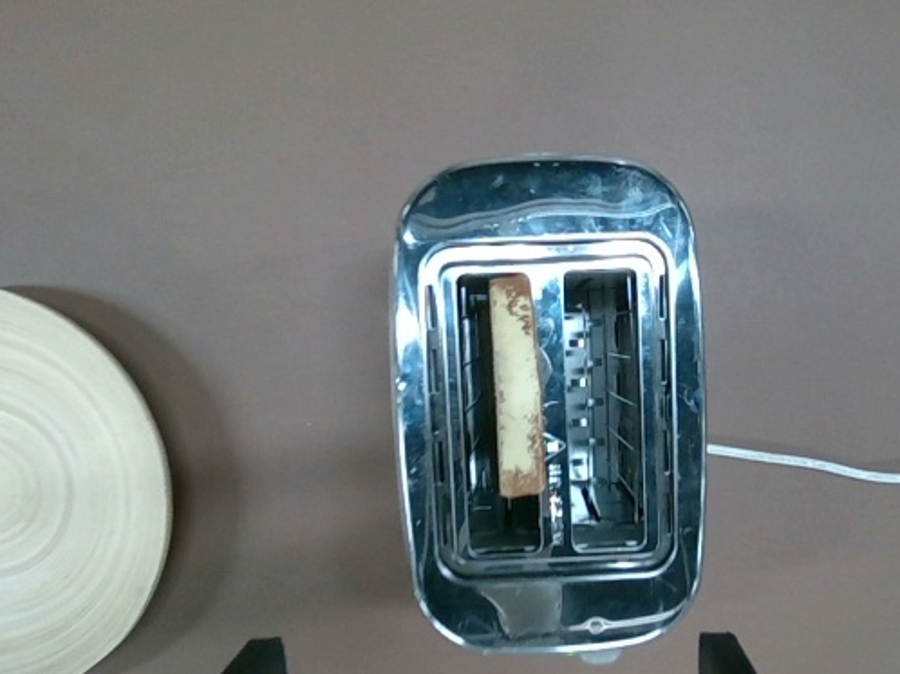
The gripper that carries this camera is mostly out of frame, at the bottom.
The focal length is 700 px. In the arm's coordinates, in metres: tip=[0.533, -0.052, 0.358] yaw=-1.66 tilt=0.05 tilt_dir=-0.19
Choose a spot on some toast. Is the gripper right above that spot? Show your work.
Toast: pixel (517, 411)
Spot straight below the gripper: (511, 494)
Gap right in the image ≈ 0.004 m
Gap up in the image ≈ 0.041 m
Image right, in the arm's axes = (cos(yaw), sin(yaw)) = (cos(-1.66), sin(-1.66)) = (-0.089, -0.996)
Image up, in the arm's axes = (-sin(yaw), cos(yaw)) = (0.996, -0.089)
Move = gap right * image right + gap up * image up = 0.004 * (-0.089, -0.996) + 0.041 * (0.996, -0.089) = (0.040, -0.008) m
New position = tip + move = (0.533, -0.052) + (0.040, -0.008) = (0.573, -0.060) m
Length of the move = sqrt(0.040^2 + (-0.008)^2) = 0.041 m
Lined up (within 0.02 m)? 0.041 >= 0.02, so no
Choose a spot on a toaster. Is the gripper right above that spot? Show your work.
Toaster: pixel (532, 604)
Spot straight below the gripper: (511, 494)
Gap right in the image ≈ 0.009 m
Gap up in the image ≈ -0.059 m
Image right, in the arm's axes = (cos(yaw), sin(yaw)) = (cos(-1.66), sin(-1.66)) = (-0.089, -0.996)
Image up, in the arm's axes = (-sin(yaw), cos(yaw)) = (0.996, -0.089)
Move = gap right * image right + gap up * image up = 0.009 * (-0.089, -0.996) + (-0.059) * (0.996, -0.089) = (-0.060, -0.004) m
New position = tip + move = (0.533, -0.052) + (-0.060, -0.004) = (0.473, -0.056) m
Length of the move = sqrt((-0.060)^2 + (-0.004)^2) = 0.060 m
Lined up (within 0.02 m)? 0.060 >= 0.02, so no
